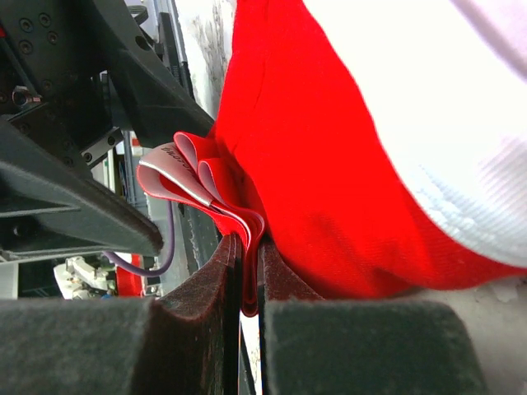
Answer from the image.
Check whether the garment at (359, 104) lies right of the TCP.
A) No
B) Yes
B
